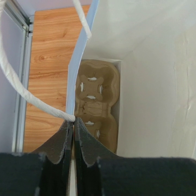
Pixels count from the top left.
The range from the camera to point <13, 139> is 458 millimetres.
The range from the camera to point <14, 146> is 452 millimetres.
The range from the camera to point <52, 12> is 502 millimetres.
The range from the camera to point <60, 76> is 459 millimetres.
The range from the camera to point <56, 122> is 436 millimetres.
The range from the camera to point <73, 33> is 482 millimetres.
